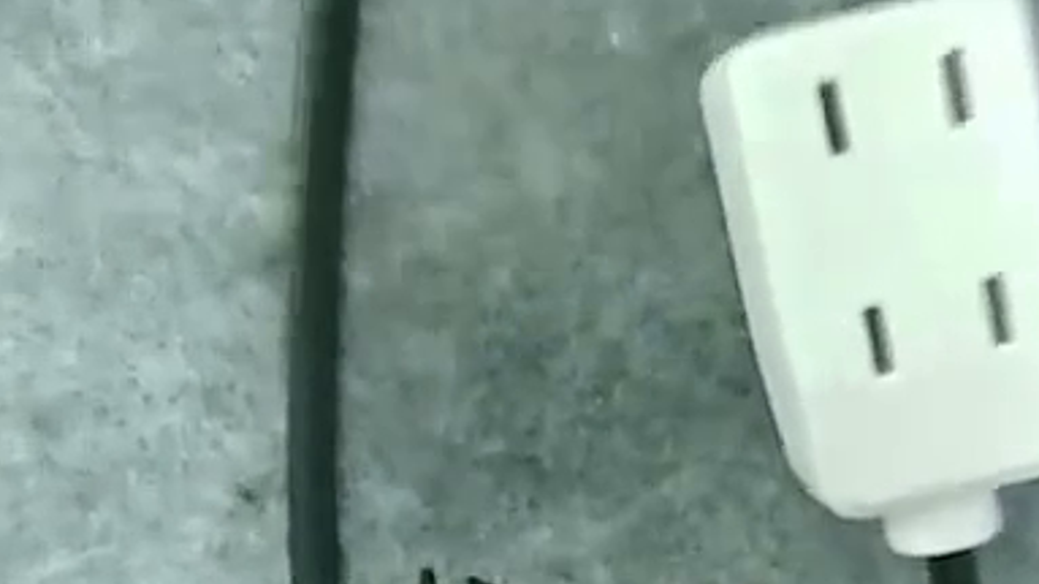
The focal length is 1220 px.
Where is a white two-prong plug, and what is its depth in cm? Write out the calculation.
Pixel: (880, 137)
Edge pixels: (855, 11), (970, 548)
Apparent size = sqrt((970 - 855)^2 + (548 - 11)^2) = 549 px
Actual size: about 5.7 cm
Distance from the camera = focal length * actual size / apparent size = 1220 * 5.7 / 549 = 12.7 cm
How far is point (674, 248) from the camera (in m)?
0.138
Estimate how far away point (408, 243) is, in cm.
13.8
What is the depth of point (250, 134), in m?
0.136
